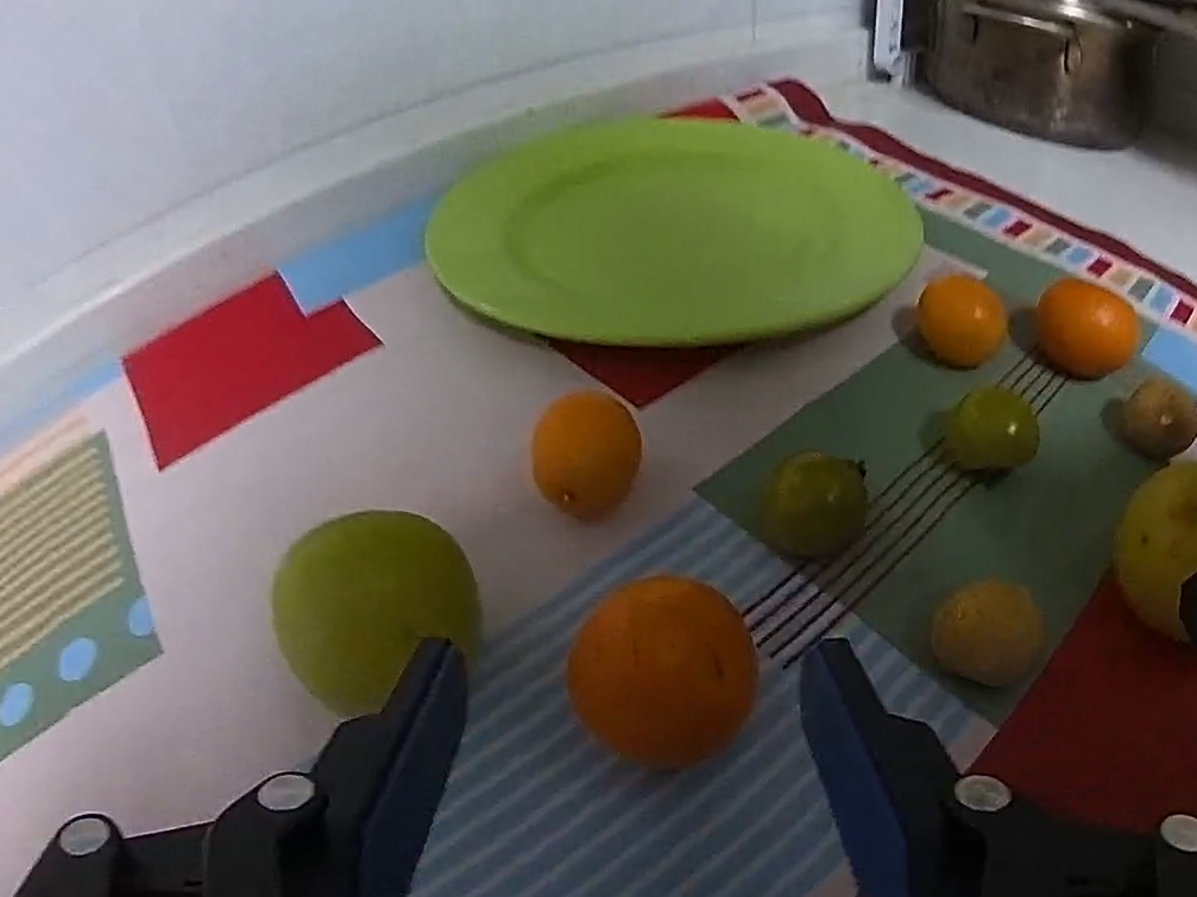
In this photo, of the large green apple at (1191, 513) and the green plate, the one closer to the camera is the large green apple.
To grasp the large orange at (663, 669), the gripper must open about 3.9 centimeters.
